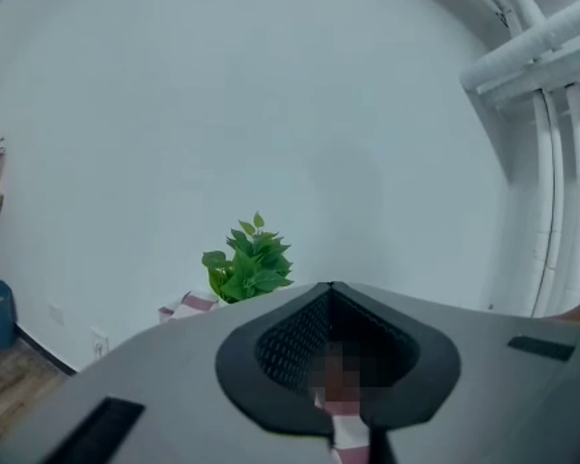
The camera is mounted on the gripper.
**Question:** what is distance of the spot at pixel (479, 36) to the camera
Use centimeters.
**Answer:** 58.7

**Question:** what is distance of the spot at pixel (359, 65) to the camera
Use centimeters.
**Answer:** 57.8

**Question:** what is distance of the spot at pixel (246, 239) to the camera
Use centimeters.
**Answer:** 55.8

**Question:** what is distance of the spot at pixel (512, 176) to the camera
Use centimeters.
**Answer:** 74.3

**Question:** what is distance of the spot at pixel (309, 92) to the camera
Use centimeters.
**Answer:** 58.3

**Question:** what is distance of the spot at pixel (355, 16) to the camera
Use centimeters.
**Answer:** 53.1

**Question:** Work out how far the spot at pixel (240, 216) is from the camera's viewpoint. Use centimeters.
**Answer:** 63.1

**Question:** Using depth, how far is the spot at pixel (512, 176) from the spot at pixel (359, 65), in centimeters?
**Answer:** 118.0

